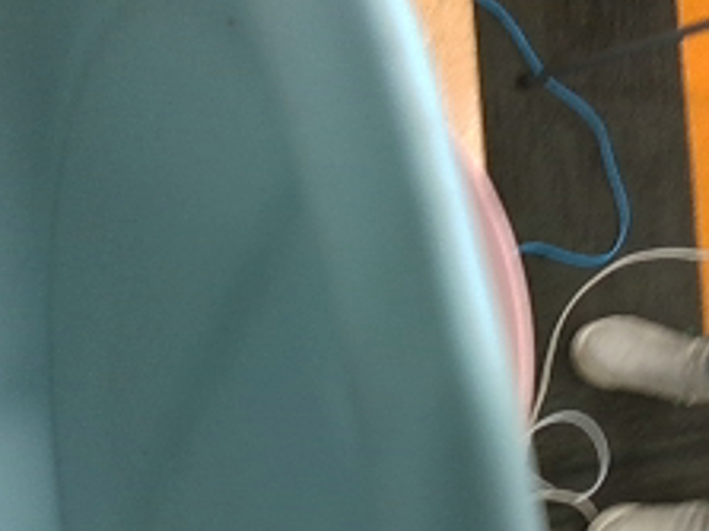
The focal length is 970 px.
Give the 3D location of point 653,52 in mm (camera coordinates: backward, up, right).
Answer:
(-1541, 331, 466)

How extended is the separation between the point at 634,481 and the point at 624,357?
0.205 metres

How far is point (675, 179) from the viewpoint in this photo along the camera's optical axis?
1.542 metres

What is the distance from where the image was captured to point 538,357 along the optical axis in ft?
4.630

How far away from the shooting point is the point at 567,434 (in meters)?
1.421

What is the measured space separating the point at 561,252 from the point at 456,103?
963 mm

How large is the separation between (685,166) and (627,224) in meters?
0.151

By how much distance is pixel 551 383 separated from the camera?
1418 mm

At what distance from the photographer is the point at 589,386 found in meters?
1.444

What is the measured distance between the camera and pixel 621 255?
1484 millimetres

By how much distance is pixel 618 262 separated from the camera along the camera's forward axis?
1480 millimetres

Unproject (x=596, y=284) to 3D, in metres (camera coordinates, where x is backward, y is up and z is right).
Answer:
(-1.460, -0.029, 0.363)

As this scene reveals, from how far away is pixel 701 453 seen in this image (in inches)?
59.87

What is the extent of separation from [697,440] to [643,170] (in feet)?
1.414

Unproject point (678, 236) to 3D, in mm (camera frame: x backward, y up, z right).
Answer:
(-1535, 44, 509)

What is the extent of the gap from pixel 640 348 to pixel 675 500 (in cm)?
27.3

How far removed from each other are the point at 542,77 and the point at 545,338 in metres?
0.380

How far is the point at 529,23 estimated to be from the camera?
1.446m
